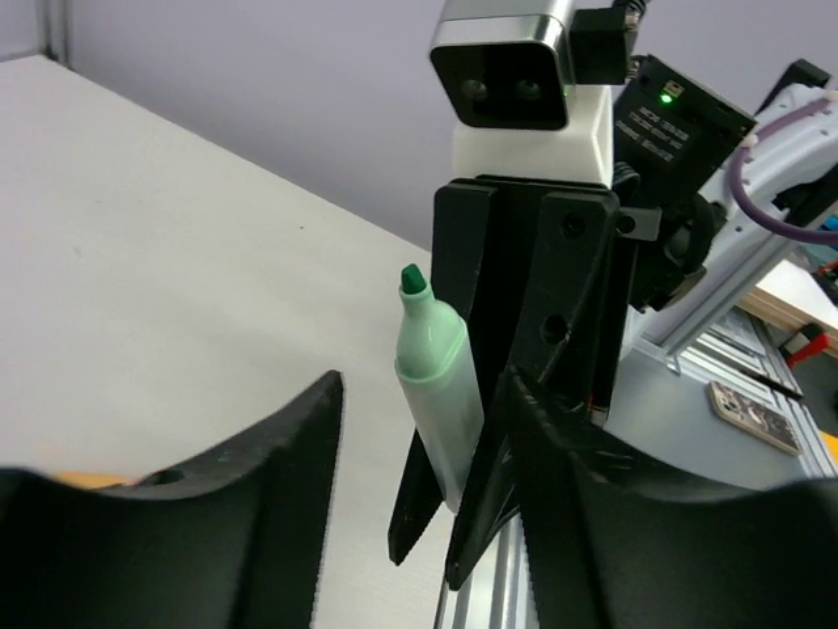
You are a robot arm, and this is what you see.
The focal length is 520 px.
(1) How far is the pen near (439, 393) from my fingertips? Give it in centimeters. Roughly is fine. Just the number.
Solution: 2
